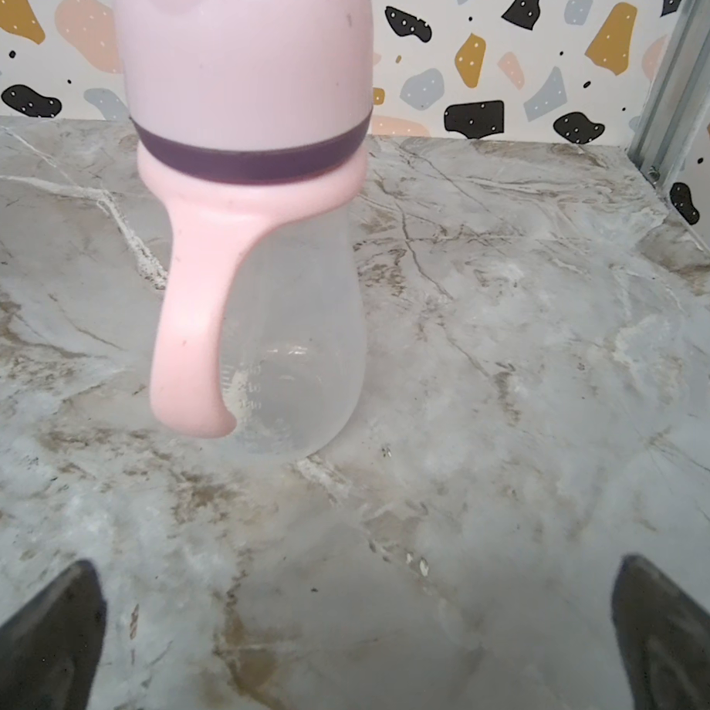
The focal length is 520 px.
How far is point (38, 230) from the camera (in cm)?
32.0
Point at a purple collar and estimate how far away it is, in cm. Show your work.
Location: (235, 167)
Opposite edges: (153, 155), (359, 145)
Apparent span = √((359 − 153)² + (155 − 145)²) = 206 px
Real span ≈ 5.4 cm
Depth = focal length × real span / apparent span = 520 × 5.4 / 206 = 13.6 cm
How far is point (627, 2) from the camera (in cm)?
42.8
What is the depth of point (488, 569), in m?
0.189
